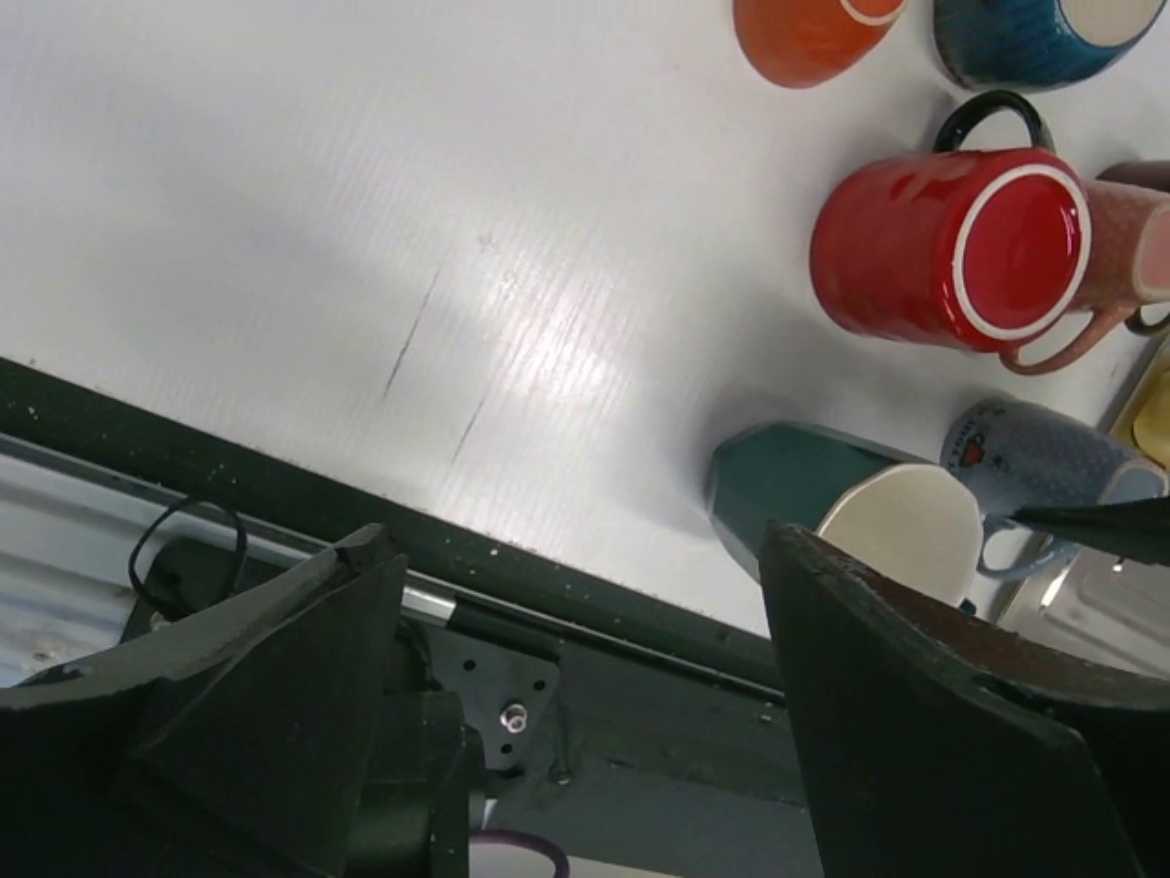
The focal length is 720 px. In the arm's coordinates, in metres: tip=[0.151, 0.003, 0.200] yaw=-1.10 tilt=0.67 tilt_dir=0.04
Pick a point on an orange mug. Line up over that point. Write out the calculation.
Orange mug: at (797, 41)
Where the gripper would land: (457, 375)
Offset right in the picture ≈ 0.141 m
Offset up in the picture ≈ 0.136 m
Picture right, in the arm's axes = (cos(yaw), sin(yaw)) = (cos(-1.10), sin(-1.10)) = (0.454, -0.891)
Picture up, in the arm's axes = (-sin(yaw), cos(yaw)) = (0.891, 0.454)
Move = offset right * picture right + offset up * picture up = 0.141 * (0.454, -0.891) + 0.136 * (0.891, 0.454) = (0.185, -0.064) m
Goal = tip + move = (0.151, 0.003) + (0.185, -0.064) = (0.336, -0.061) m
Distance to move = sqrt(0.185^2 + (-0.064)^2) = 0.196 m
Lined up before the move (within 0.02 m)? 0.196 >= 0.02, so no
